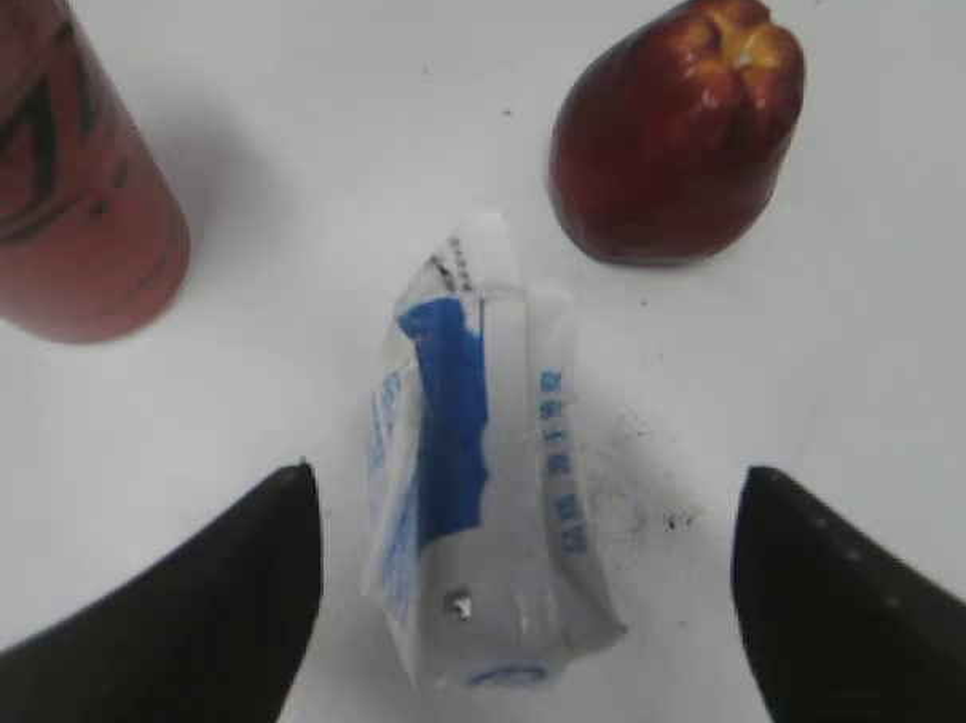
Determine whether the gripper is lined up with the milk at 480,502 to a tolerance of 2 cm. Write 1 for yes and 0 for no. 1
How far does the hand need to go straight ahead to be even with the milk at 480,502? Approx. 0.7 cm
